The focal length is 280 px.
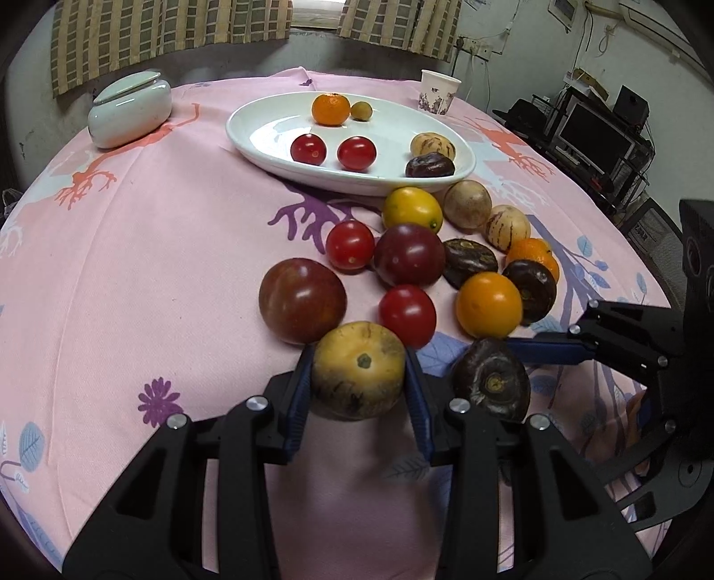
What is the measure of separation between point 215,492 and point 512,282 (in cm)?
19.1

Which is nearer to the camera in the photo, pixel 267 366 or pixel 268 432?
pixel 268 432

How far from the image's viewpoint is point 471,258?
0.159m

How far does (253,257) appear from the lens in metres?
0.156

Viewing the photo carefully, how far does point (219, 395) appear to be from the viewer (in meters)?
0.105

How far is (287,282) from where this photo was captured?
4.34 inches

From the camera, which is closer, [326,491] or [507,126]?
[326,491]

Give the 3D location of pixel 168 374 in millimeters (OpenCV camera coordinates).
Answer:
(-90, 44, 104)

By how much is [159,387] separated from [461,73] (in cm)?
142.9

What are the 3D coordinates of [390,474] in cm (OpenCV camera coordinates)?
(1.5, 8.3, 9.7)

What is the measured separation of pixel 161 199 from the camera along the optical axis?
0.562 feet

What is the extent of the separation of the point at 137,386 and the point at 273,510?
0.280ft

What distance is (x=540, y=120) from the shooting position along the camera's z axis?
92.7 cm

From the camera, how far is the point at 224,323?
0.128 metres

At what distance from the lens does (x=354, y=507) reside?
0.085 m

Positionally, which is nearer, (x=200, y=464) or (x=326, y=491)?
(x=200, y=464)

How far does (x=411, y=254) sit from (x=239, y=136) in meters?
0.194
